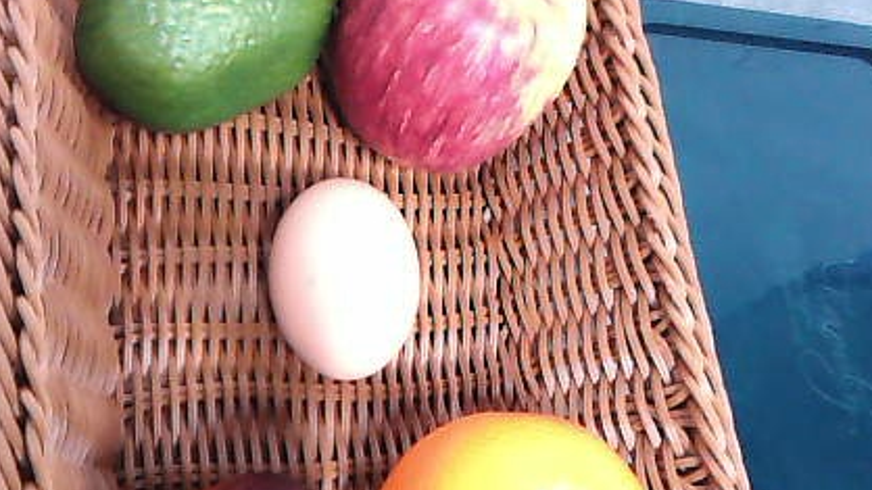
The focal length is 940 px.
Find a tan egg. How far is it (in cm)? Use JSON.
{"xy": [343, 263], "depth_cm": 25.9}
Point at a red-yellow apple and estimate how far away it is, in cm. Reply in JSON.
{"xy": [464, 9], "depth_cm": 25.7}
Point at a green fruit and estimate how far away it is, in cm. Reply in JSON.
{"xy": [205, 19], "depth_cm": 25.1}
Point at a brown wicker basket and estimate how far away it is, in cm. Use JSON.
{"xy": [144, 378], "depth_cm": 27.3}
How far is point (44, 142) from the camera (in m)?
0.24
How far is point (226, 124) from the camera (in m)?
0.30
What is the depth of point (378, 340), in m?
0.26
